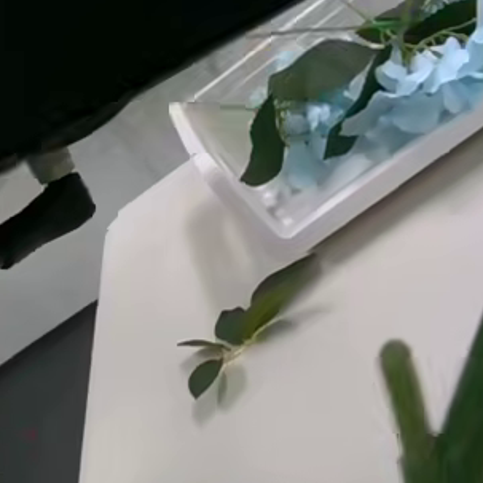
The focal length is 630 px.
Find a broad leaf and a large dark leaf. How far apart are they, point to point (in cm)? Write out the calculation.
Broad leaf: at (268, 150), depth ≈ 59.5 cm
Large dark leaf: at (322, 69), depth ≈ 58.9 cm
Difference in the image plane ≈ 9.1 cm
Depth difference = 59.5 − 58.9 = 0.6 cm
Straight-line distance = √(difference in the image plane² + depth difference²) = √(9.1² + 0.6²) = 9.1 cm
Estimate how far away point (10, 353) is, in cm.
268.4
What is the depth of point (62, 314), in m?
2.632
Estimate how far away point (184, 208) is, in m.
0.797
